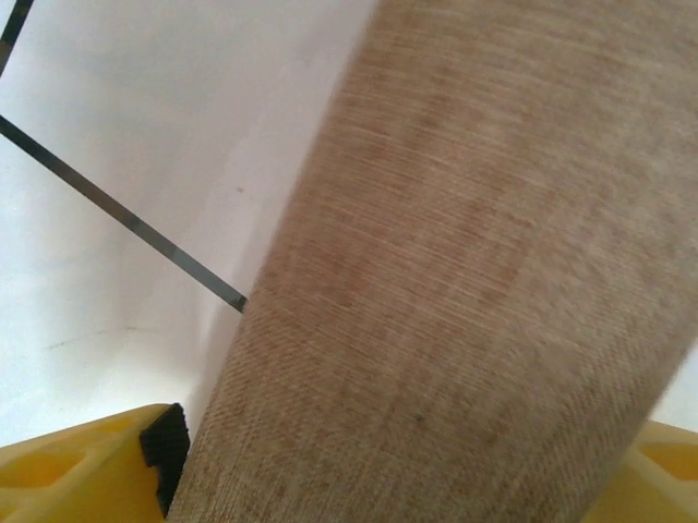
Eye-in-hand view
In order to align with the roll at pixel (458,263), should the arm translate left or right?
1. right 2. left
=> 1
